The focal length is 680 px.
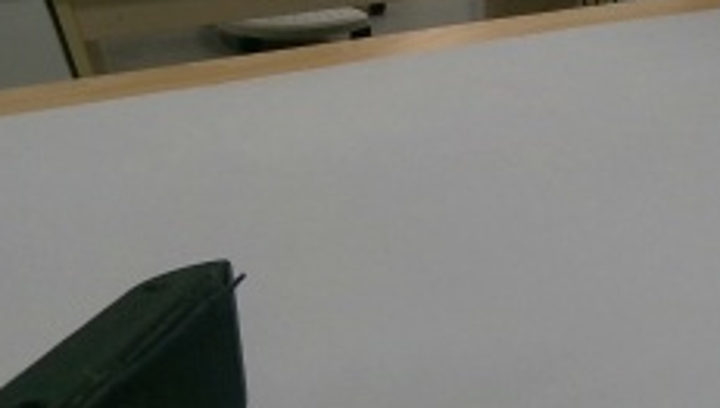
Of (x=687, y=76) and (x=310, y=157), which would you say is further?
(x=687, y=76)

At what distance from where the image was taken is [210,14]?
1.443 m

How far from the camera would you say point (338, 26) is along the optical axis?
209.5cm

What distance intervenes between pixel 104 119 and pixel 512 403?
0.279 meters

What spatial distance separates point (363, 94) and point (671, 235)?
197 millimetres

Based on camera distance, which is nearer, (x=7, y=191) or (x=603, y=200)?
(x=603, y=200)

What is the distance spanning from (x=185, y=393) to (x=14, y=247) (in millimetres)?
239

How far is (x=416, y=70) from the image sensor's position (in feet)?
1.386

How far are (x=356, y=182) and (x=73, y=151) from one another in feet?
0.470

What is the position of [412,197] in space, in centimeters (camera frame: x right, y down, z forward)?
(2.4, -0.3, 30.0)

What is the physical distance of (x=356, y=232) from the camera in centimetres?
28.1

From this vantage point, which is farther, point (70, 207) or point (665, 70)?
point (665, 70)

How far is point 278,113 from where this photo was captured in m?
0.379

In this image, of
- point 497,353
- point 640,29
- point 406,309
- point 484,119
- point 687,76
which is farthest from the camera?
point 640,29

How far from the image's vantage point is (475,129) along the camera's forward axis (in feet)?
1.153

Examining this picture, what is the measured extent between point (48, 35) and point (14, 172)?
1124 millimetres

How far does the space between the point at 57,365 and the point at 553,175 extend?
26.5cm

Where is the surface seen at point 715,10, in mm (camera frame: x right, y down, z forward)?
(274, -151, 493)

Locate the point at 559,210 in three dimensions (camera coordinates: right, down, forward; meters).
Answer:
(0.086, 0.002, 0.283)

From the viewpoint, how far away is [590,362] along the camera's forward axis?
0.679 ft

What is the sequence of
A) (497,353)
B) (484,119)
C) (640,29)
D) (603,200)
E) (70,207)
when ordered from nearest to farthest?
1. (497,353)
2. (603,200)
3. (70,207)
4. (484,119)
5. (640,29)

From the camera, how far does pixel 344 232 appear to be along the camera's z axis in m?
0.281

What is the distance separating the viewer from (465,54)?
43.8 centimetres
